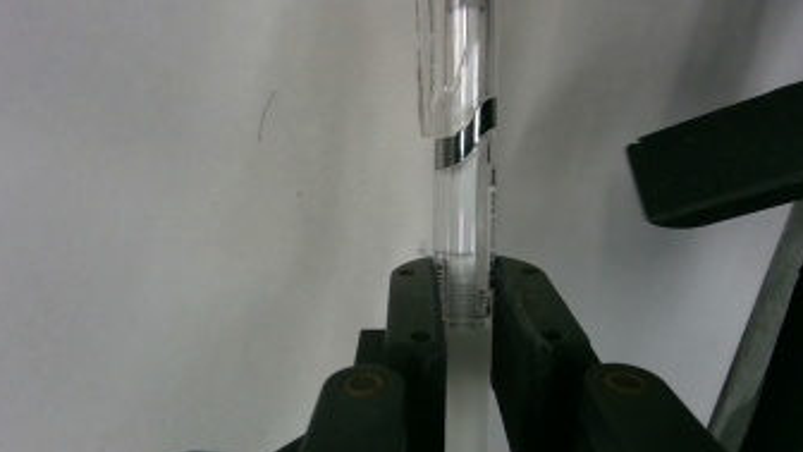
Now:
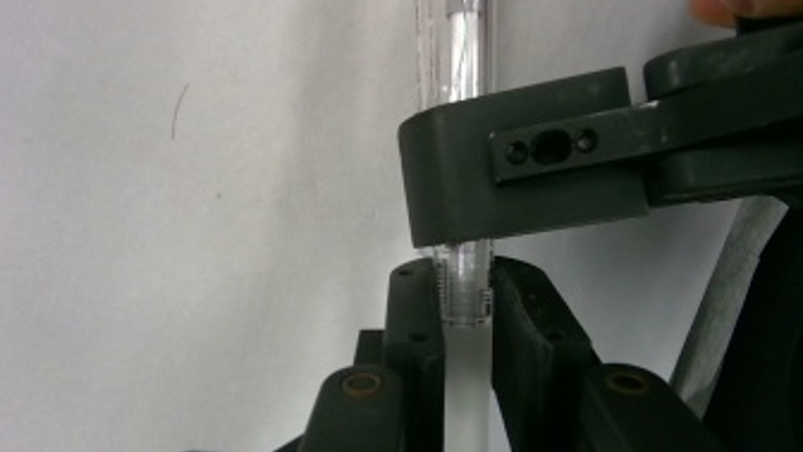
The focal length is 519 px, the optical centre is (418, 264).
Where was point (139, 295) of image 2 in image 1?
[223, 286]
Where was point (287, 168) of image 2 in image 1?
[363, 169]
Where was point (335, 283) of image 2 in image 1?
hidden
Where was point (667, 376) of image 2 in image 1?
[720, 374]
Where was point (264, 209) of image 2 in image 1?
[339, 207]
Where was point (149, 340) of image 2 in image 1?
[229, 329]
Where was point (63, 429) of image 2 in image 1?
[146, 412]
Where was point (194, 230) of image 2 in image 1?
[275, 226]
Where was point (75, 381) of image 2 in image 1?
[160, 366]
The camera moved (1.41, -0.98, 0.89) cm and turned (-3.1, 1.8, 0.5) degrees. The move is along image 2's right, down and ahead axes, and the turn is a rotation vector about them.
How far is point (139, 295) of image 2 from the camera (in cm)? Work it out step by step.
In image 1: (223, 286)
Lens distortion: small
With the camera's turn undone = (223, 286) rotated by (3.1, -1.8, -0.5) degrees = (204, 260)
Parallax in x = 204 − 139 = 65 px
Pixels from centre = 204 − 418 = -214 px
Depth = (focal length × move right − pixels from centre × move ahead) / parallax = (519 × 1.41 − (-214) × 0.89) / 65 = (731.79 − (-190.46)) / 65 = 922.25 / 65 = 14.2 cm
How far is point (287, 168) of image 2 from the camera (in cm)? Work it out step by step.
In image 1: (363, 169)
Lens distortion: small
With the camera's turn undone = (363, 169) rotated by (3.1, -1.8, -0.5) degrees = (345, 140)
Parallax in x = 345 − 287 = 58 px
Pixels from centre = 345 − 418 = -73 px
Depth = (focal length × move right − pixels from centre × move ahead) / parallax = (519 × 1.41 − (-73) × 0.89) / 58 = (731.79 − (-64.97)) / 58 = 796.76 / 58 = 13.7 cm
